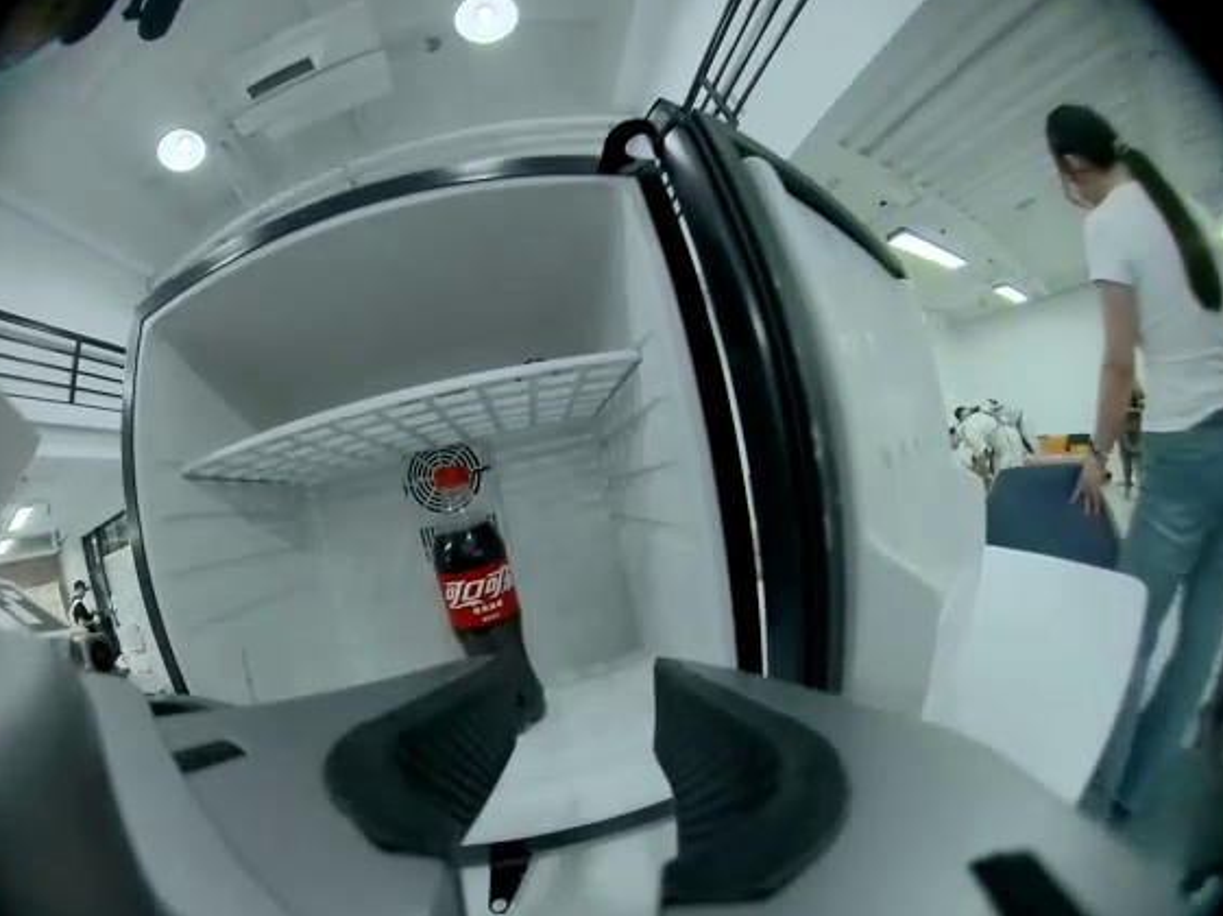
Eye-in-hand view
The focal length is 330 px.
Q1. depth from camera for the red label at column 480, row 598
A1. 0.25 m

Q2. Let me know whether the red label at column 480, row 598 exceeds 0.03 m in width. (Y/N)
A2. Y

